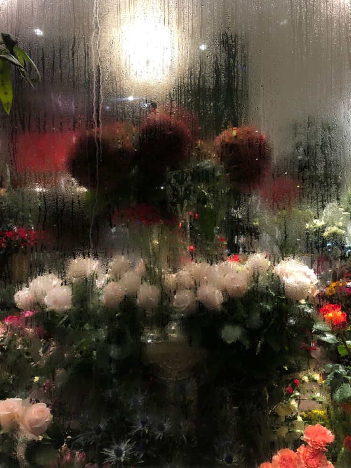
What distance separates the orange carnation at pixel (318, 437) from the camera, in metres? approx. 1.020m
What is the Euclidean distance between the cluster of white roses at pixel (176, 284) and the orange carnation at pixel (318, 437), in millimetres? approx. 445mm
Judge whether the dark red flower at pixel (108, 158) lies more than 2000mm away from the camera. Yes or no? no
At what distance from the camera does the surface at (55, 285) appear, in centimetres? approx. 107.6cm
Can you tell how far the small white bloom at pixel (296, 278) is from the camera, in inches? approx. 41.4in
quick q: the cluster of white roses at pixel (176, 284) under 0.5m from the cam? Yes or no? no
